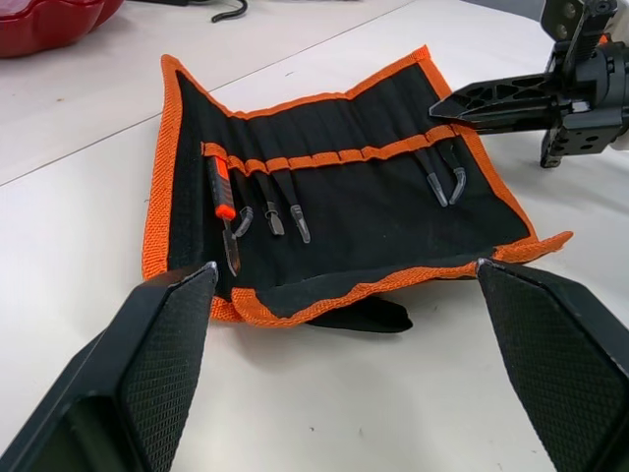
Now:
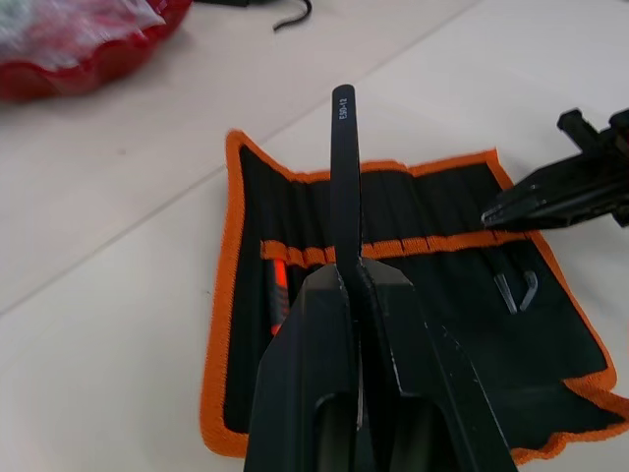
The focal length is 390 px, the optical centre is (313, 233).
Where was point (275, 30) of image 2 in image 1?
[214, 21]
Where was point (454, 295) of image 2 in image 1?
[390, 191]
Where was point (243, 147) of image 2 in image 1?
[179, 72]
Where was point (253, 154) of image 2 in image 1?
[190, 83]
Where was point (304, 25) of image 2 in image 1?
[241, 18]
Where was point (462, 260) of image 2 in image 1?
[395, 166]
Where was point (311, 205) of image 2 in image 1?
[250, 131]
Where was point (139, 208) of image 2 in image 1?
[76, 140]
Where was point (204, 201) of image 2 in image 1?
[145, 133]
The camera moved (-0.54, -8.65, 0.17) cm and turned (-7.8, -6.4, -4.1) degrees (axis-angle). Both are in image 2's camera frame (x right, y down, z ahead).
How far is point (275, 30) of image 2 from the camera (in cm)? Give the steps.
Same point in image 1: (214, 21)
Lens distortion: small
With the camera's turn undone = (214, 21) rotated by (7.8, 6.4, 4.1) degrees = (271, -54)
Shift in y = -54 − 30 = -84 px
Pixels from centre = -54 − 233 = -287 px
Depth = (focal length × move down − pixels from centre × move ahead) / shift = (390 × (-8.65) − (-287) × 0.17) / (-84) = (-3373.5 − (-48.79)) / (-84) = -3324.71 / (-84) = 39.6 cm
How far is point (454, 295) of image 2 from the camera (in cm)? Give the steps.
Same point in image 1: (390, 191)
Lens distortion: small
With the camera's turn undone = (390, 191) rotated by (7.8, 6.4, 4.1) degrees = (444, 142)
Shift in y = 142 − 295 = -153 px
Pixels from centre = 142 − 233 = -91 px
Depth = (focal length × move down − pixels from centre × move ahead) / shift = (390 × (-8.65) − (-91) × 0.17) / (-153) = (-3373.5 − (-15.47)) / (-153) = -3358.03 / (-153) = 21.9 cm
